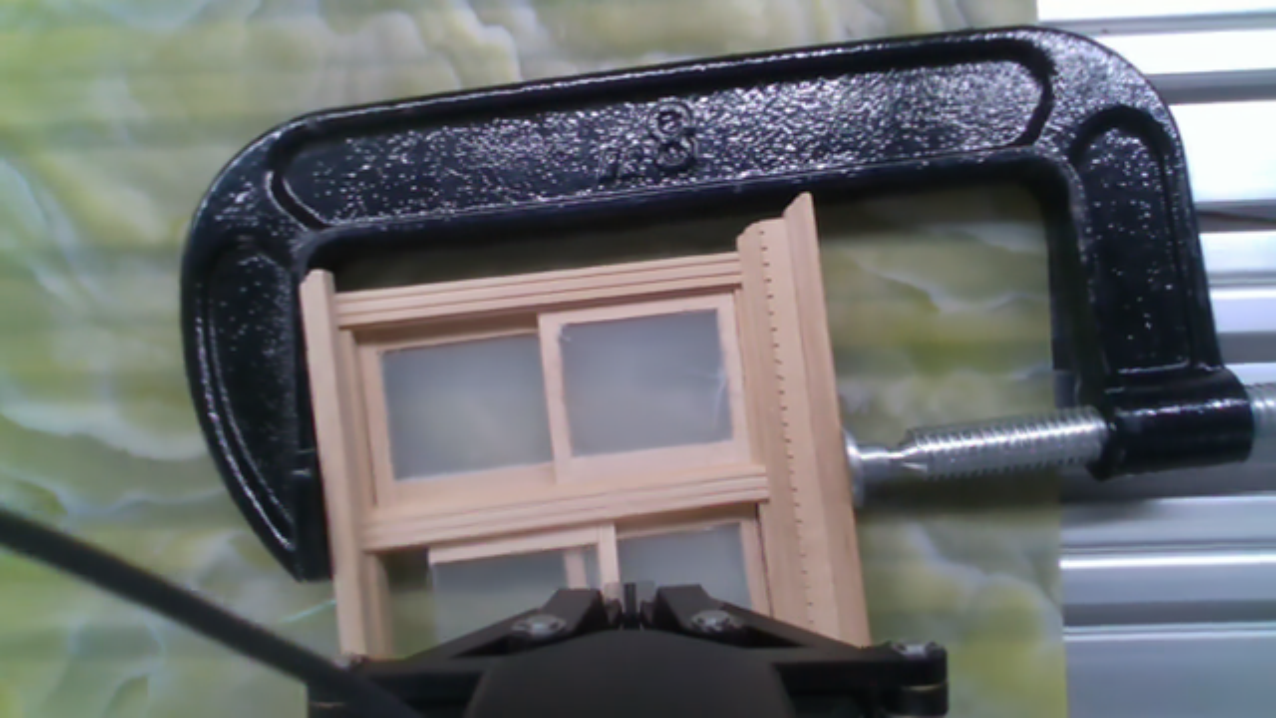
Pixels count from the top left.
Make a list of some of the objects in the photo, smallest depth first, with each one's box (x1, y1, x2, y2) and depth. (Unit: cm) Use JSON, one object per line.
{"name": "wooden miniature window frame", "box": [301, 195, 869, 656], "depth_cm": 25.6}
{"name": "black metal C-clamp", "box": [181, 28, 1276, 578], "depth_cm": 26.2}

